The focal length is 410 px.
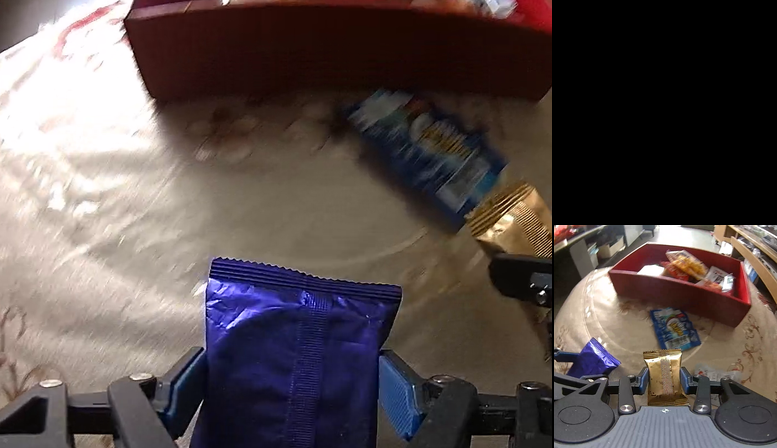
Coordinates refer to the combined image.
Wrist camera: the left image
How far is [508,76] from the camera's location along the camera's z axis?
0.758ft

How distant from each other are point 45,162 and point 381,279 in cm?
20.7

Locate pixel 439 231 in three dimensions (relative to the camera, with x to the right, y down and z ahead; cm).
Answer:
(8.6, 0.3, 20.6)

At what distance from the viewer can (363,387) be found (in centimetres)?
13.3

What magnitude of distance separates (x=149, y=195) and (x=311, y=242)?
0.292 ft

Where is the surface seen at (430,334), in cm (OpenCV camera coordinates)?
(7.3, 5.2, 18.1)

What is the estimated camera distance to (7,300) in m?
0.186

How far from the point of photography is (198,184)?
216 mm

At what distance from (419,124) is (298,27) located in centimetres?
8.6

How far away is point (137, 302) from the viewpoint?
187 mm

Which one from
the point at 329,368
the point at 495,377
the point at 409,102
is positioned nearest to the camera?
the point at 329,368

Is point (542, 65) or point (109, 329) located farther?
point (542, 65)

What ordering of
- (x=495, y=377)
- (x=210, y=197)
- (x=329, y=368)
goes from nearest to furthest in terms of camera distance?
(x=329, y=368) → (x=495, y=377) → (x=210, y=197)

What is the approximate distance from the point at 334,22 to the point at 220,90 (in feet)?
0.263

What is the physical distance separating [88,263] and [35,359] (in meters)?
0.057

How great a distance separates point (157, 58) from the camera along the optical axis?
20.9cm

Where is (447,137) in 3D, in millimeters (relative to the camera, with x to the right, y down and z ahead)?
(97, -51, 218)

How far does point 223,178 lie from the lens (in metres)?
0.218

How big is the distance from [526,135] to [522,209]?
0.123 m

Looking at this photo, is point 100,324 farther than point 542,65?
No

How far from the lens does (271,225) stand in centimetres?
20.6

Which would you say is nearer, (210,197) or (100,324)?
(100,324)

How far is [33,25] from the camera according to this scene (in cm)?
75.9
